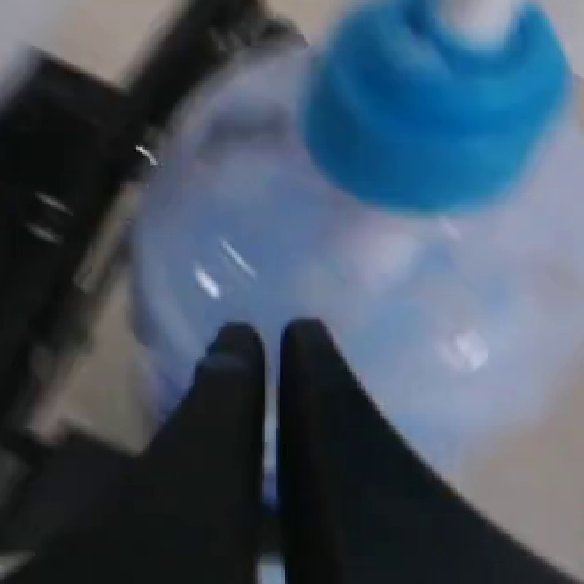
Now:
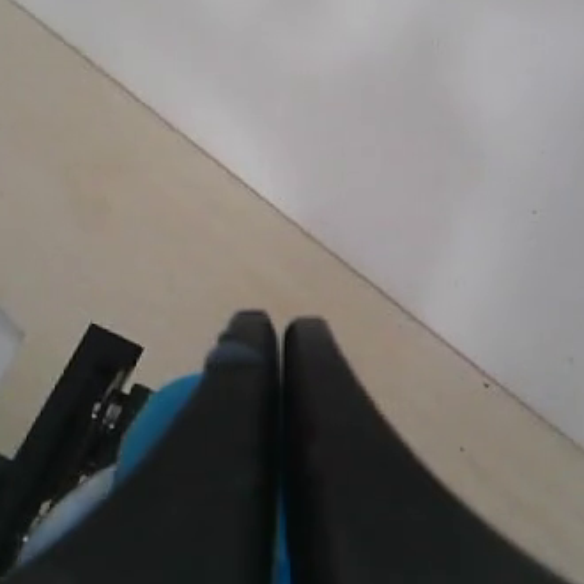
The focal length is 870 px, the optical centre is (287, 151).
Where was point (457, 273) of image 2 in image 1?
[581, 52]
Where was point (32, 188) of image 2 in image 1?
out of view
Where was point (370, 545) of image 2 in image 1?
on the gripper
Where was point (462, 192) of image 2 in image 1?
out of view
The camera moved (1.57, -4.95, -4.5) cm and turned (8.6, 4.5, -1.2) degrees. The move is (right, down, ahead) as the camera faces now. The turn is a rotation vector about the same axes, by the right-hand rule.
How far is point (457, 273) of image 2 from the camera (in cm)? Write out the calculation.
Same point in image 1: (581, 52)
Lens distortion: small
Corrected for the turn = (581, 52) rotated by (-8.6, -4.5, 1.2) degrees = (506, 189)
Parallax in y = 189 − 273 = -84 px
Pixels from centre = 189 − 151 = 38 px
Depth = (focal length × move down − pixels from centre × move ahead) / parallax = (870 × (-4.95) − 38 × (-4.5)) / (-84) = (-4306.5 − (-171)) / (-84) = -4135.5 / (-84) = 49.2 cm
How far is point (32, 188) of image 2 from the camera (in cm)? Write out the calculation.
Same point in image 1: out of view, so can't triangulate
Depth ≈ 53.7 cm
